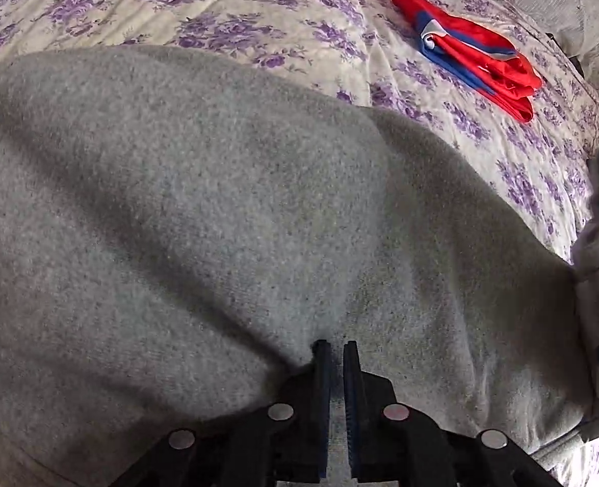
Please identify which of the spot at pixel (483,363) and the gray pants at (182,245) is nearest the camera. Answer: the gray pants at (182,245)
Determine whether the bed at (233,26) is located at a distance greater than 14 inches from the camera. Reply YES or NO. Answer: NO
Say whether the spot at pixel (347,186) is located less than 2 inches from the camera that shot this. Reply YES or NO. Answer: NO
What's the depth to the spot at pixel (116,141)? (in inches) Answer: approximately 2.8 inches
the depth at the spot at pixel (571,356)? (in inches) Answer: approximately 5.7 inches
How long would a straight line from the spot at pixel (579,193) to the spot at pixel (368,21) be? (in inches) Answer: approximately 17.4 inches
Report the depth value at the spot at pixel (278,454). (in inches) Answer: approximately 2.5 inches
